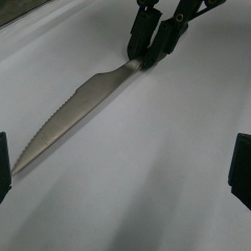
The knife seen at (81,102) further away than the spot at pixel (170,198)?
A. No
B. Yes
B

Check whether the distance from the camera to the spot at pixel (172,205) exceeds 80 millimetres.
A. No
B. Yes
B

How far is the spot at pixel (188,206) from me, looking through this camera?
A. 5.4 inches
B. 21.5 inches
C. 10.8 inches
A

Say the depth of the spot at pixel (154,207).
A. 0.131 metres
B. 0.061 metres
A

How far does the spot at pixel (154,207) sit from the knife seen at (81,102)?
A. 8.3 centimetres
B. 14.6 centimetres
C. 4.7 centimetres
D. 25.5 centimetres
A

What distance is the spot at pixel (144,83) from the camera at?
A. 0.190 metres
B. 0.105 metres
A

